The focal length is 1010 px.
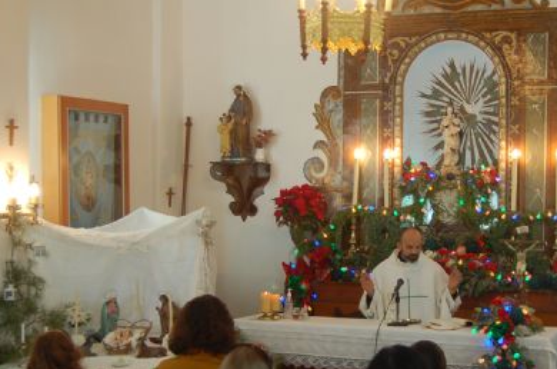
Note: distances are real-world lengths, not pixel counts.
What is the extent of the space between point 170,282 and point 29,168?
175cm

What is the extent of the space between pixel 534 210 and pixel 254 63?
3647 millimetres

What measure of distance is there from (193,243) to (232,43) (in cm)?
363

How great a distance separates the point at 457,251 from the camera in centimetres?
975

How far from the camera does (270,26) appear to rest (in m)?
11.7

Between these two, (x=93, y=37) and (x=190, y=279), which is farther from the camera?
(x=93, y=37)

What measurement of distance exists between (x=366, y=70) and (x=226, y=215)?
2365 millimetres

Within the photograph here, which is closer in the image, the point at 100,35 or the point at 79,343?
the point at 79,343

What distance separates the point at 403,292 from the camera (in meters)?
9.12

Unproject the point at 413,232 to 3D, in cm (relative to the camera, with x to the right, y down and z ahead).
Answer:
(122, 43, 912)

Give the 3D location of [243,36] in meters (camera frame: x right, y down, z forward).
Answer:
(-0.40, -1.72, 11.82)

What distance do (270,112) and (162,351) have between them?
13.8 feet

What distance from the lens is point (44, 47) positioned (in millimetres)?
9876

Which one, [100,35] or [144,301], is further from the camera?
[100,35]

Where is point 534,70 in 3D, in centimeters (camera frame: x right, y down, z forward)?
(267, -118, 1044)

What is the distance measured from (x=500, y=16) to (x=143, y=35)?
13.0 ft

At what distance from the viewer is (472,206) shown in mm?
10291

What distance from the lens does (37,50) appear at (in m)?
9.79

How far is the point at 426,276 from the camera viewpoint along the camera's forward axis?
917cm

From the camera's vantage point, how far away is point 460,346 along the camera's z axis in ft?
24.4

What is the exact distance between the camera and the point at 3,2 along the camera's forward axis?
8.26 metres
